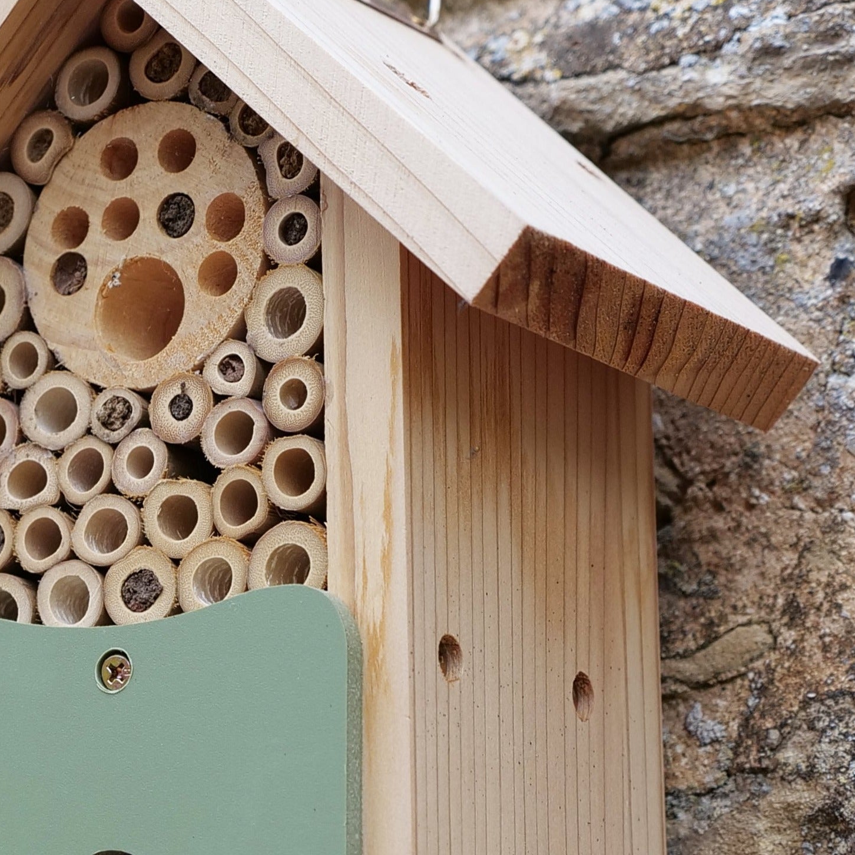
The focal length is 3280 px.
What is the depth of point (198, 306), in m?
0.595
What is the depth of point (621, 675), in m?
0.617
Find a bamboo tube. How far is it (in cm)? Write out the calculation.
Location: (286, 312)
Endpoints: (271, 360), (300, 267)
Size in the image = √((300 - 271)² + (360 - 267)²) = 97 px
True size ≈ 1.8 cm
Depth = focal length × true size / size in the image = 3280 × 1.8 / 97 = 60.9 cm
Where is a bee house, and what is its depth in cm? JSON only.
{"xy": [241, 542], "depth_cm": 58.1}
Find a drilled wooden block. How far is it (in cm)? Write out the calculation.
Location: (144, 244)
Endpoints: (96, 381), (195, 108)
Size in the image = √((195 - 96)² + (381 - 108)²) = 290 px
True size ≈ 5.4 cm
Depth = focal length × true size / size in the image = 3280 × 5.4 / 290 = 61.1 cm
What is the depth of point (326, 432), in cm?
57.1
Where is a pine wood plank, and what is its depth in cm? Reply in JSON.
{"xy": [371, 605], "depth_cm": 55.9}
